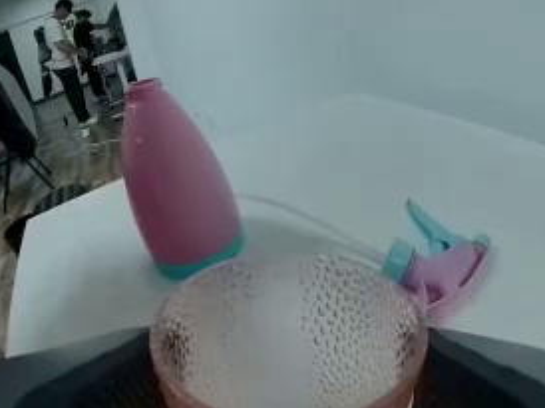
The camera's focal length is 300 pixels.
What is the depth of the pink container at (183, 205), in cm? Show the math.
Physical span ≈ 6.7 cm
Opposite edges: (127, 193), (213, 156)
Span in pixels = √((213 - 127)² + (193 - 156)²) = 94 px
Depth = focal length × physical span / span in pixels = 300 × 6.7 / 94 = 21.4 cm
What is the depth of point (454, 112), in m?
0.475
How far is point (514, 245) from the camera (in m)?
0.213
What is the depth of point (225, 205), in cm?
23.2
